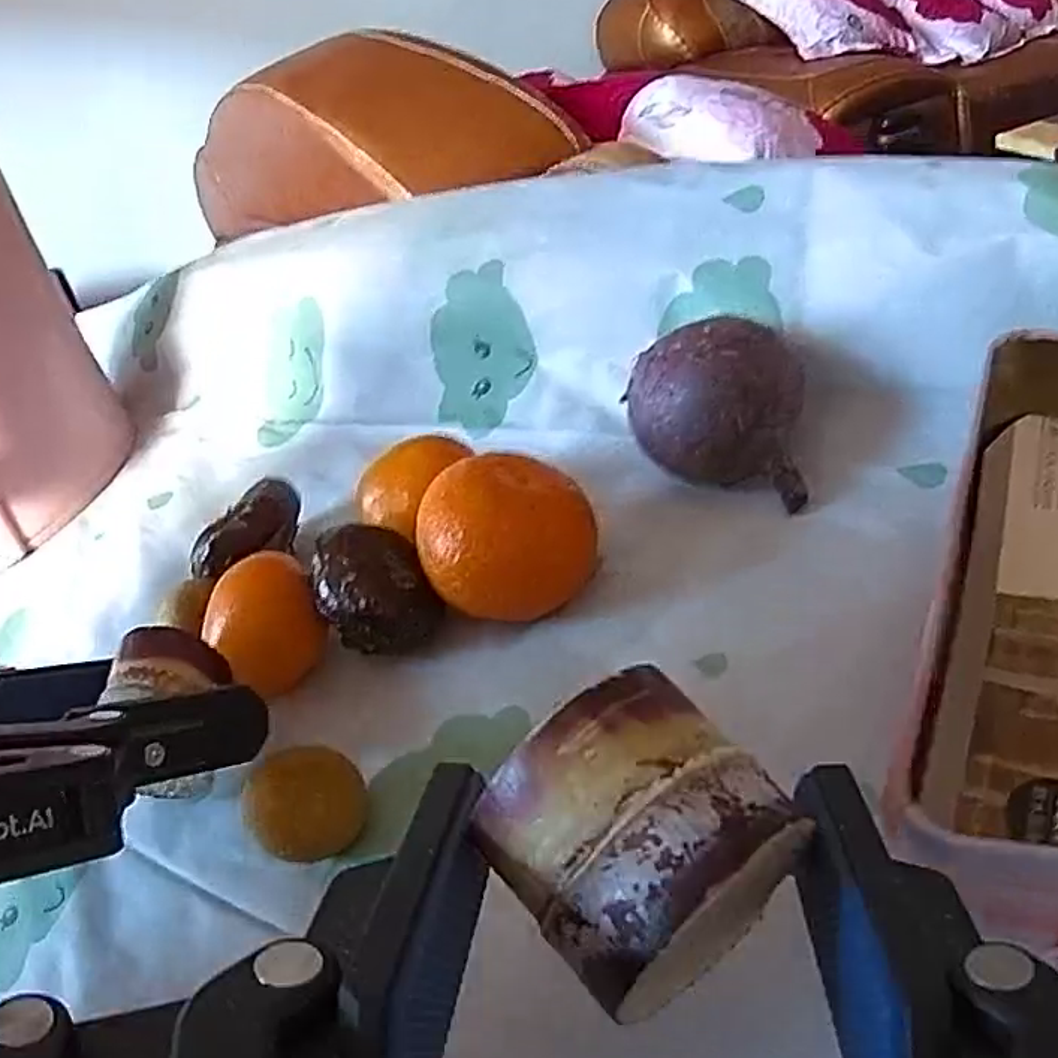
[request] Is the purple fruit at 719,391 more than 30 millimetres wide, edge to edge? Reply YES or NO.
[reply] YES
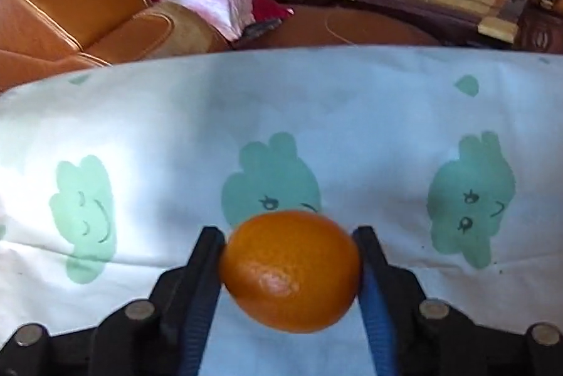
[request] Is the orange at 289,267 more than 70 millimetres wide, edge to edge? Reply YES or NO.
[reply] NO
